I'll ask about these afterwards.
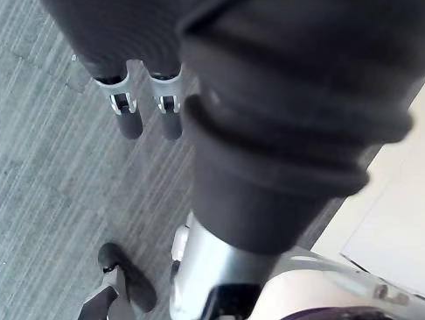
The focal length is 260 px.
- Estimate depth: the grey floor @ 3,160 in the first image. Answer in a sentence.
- The grey floor @ 3,160 in the first image is at a depth of 54.3 centimetres.
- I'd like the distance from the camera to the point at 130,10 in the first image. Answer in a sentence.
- The depth of the point at 130,10 in the first image is 7.0 centimetres.
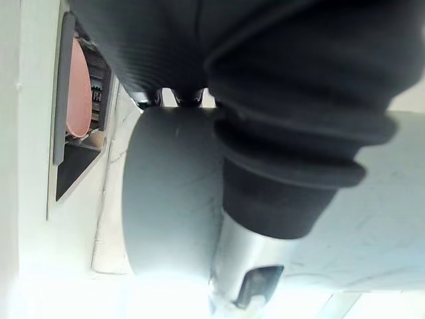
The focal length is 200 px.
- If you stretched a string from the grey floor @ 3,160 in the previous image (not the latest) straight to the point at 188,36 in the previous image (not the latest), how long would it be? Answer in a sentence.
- Taking depth into account, the grey floor @ 3,160 in the previous image (not the latest) and the point at 188,36 in the previous image (not the latest) are 64.6 centimetres apart.
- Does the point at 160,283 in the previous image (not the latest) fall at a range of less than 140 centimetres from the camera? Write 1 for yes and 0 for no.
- 1
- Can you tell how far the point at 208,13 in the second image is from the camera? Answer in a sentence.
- Along the camera's viewing axis, the point at 208,13 in the second image is 4.6 centimetres out.
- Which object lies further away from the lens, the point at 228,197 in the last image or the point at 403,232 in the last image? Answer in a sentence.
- Depth comparison of the point at 228,197 in the last image and the point at 403,232 in the last image: the farther is the point at 403,232 in the last image.
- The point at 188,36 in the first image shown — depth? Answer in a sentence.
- The point at 188,36 in the first image shown lies at roughly 6.0 centimetres from the camera.
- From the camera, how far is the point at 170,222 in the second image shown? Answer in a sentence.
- The distance from the camera to the point at 170,222 in the second image shown is 8.9 centimetres.
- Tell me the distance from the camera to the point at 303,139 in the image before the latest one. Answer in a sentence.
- The point at 303,139 in the image before the latest one lies at roughly 6.3 centimetres from the camera.
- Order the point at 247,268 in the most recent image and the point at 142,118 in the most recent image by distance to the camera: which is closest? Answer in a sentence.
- Of the point at 247,268 in the most recent image and the point at 142,118 in the most recent image, the lower depth value goes to the point at 247,268 in the most recent image.
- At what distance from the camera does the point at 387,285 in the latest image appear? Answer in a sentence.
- Seen from the camera, the point at 387,285 in the latest image lies at a depth of 9.6 centimetres.
